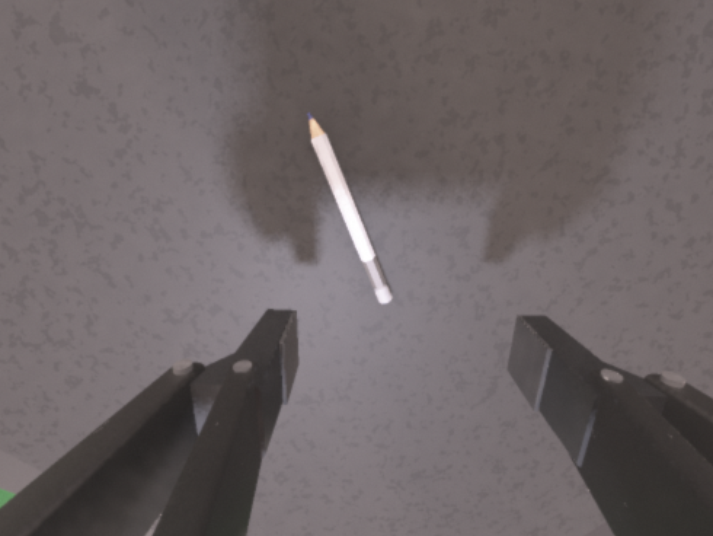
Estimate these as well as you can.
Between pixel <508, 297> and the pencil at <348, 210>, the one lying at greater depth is pixel <508, 297>.
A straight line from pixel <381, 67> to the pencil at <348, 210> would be 6.4 cm long.
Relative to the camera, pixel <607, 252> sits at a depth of 17.7 cm.
